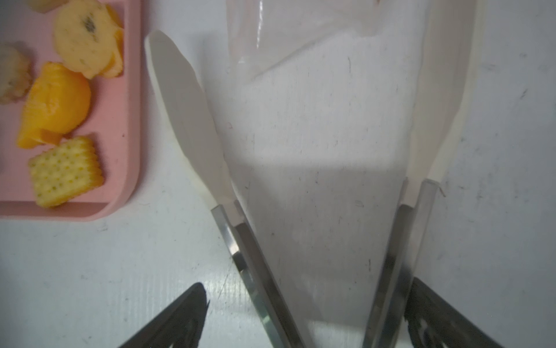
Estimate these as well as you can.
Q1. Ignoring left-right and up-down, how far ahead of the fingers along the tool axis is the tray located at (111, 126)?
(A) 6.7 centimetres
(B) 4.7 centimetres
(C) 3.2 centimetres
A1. A

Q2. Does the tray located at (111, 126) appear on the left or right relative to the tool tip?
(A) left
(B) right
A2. A

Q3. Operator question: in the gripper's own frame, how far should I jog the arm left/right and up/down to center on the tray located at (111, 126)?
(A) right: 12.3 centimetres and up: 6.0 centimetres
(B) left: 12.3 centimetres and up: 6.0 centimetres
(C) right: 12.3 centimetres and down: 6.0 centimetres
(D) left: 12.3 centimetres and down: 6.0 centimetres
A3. B

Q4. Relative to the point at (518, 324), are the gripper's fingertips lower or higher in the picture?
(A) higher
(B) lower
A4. A

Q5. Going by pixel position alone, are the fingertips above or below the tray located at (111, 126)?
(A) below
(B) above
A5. A

